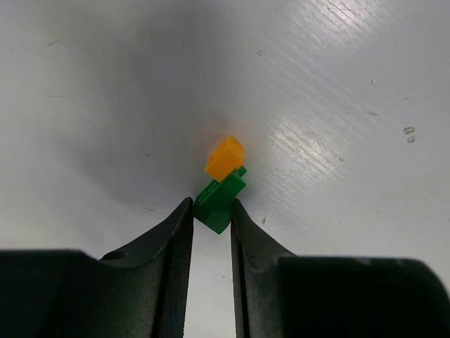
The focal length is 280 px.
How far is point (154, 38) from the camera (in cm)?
11.6
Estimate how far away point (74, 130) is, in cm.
13.7
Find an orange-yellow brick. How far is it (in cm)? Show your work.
Location: (227, 158)
Edge pixels: (210, 175), (241, 145)
Span in the image = sqrt((241 - 210)^2 + (175 - 145)^2) = 43 px
Physical span: about 2.1 cm
Depth = focal length * physical span / span in the image = 280 * 2.1 / 43 = 13.7 cm
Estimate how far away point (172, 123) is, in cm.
13.3
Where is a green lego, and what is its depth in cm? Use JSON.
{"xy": [213, 203], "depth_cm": 13.6}
